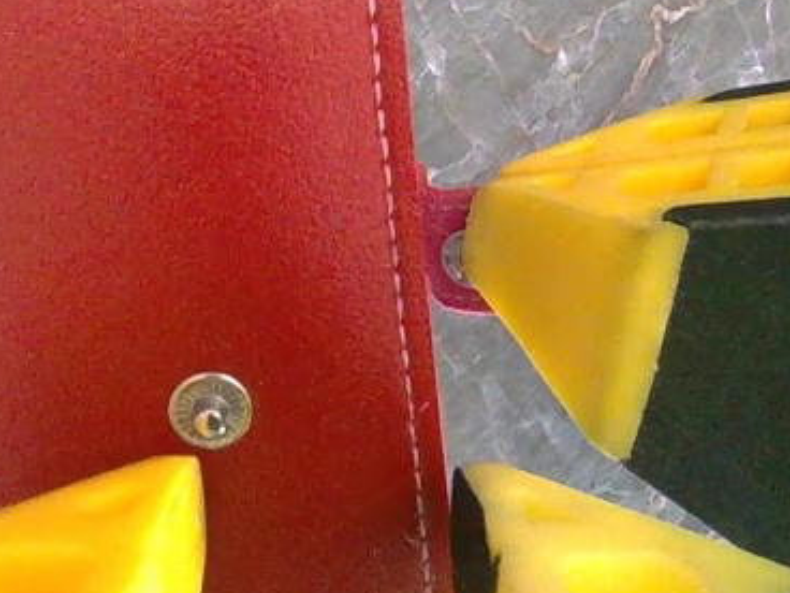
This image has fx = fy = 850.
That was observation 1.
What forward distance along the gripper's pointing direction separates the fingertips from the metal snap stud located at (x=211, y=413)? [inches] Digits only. 0.2
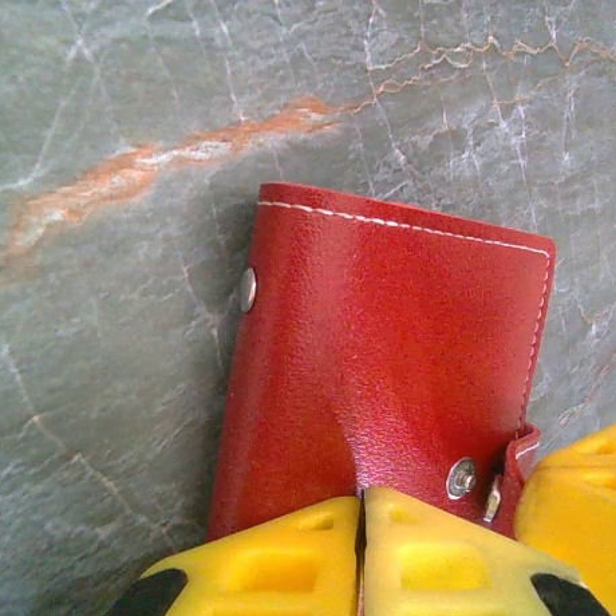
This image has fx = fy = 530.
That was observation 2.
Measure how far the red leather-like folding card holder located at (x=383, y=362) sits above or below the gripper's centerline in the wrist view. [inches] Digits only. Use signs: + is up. 1.1
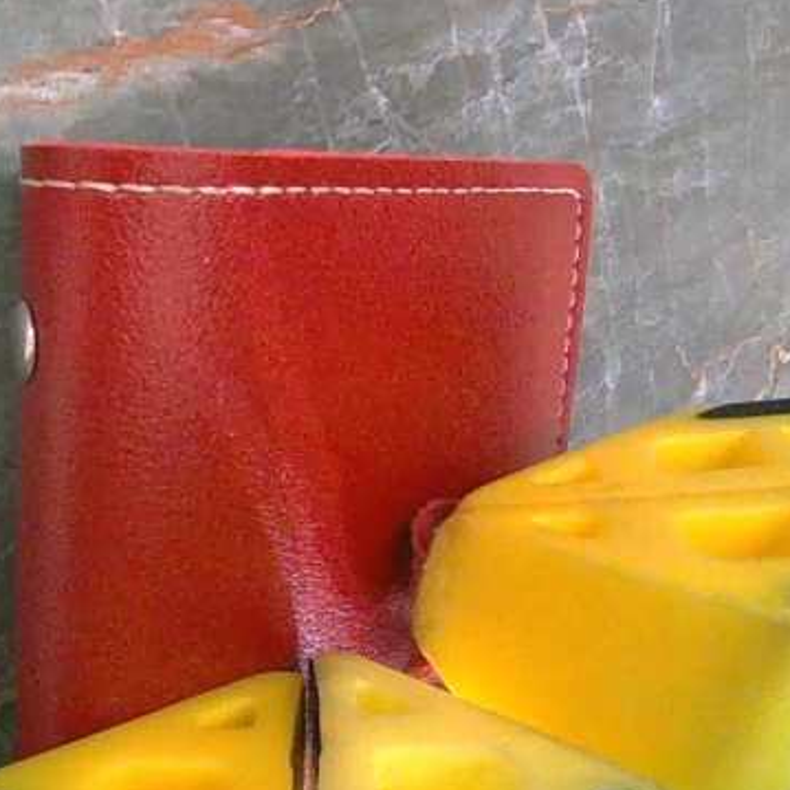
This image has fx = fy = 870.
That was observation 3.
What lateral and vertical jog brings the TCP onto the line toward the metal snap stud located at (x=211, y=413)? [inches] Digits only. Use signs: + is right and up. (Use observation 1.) (-0.5, 0.3)
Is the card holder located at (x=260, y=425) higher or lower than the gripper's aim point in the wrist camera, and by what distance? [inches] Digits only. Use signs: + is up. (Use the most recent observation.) 1.3
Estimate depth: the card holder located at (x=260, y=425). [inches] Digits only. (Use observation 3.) 3.2
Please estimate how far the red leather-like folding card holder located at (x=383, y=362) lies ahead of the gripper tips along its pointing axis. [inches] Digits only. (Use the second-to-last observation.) 0.3
